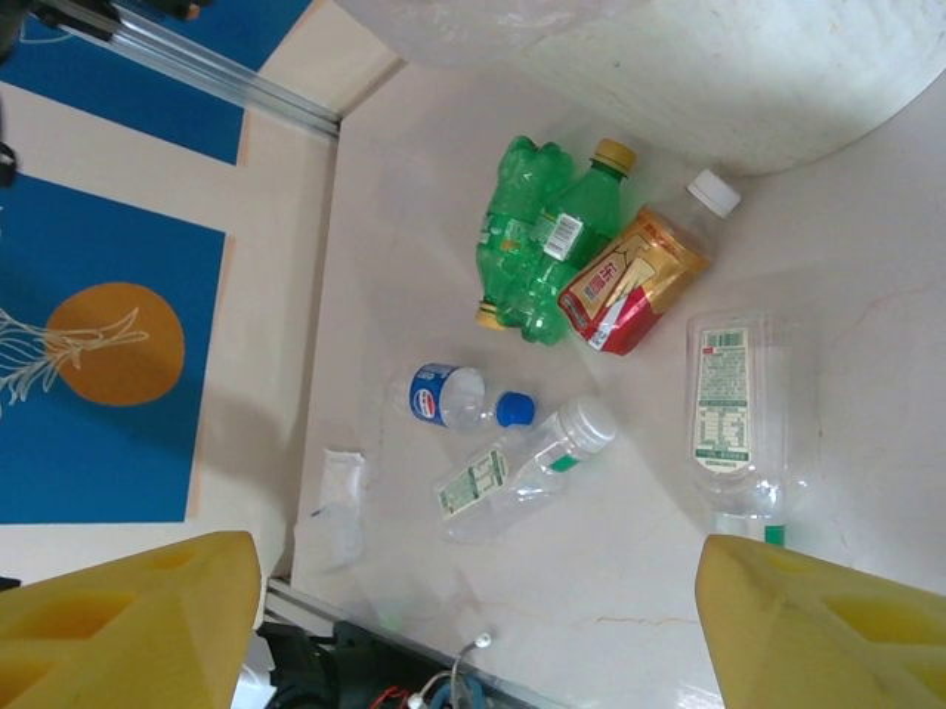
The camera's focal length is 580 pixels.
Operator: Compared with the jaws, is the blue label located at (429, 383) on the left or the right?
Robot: left
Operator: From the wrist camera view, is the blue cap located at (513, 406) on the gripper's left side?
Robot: no
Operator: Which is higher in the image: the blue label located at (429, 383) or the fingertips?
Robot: the blue label located at (429, 383)
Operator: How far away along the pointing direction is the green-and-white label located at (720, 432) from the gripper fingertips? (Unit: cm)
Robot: 18.7 centimetres
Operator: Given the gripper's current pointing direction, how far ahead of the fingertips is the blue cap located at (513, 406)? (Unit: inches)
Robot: 13.1 inches
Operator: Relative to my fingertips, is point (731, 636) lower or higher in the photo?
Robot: lower
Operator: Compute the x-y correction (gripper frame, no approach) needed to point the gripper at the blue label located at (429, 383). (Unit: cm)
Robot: 4.1 centimetres to the left / 18.2 centimetres down
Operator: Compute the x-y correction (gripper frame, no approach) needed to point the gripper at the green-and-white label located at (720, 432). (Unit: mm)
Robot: 129 millimetres to the right / 101 millimetres down
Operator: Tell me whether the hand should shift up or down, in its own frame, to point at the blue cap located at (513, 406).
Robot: down
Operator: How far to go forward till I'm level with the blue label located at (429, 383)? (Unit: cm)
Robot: 37.9 centimetres
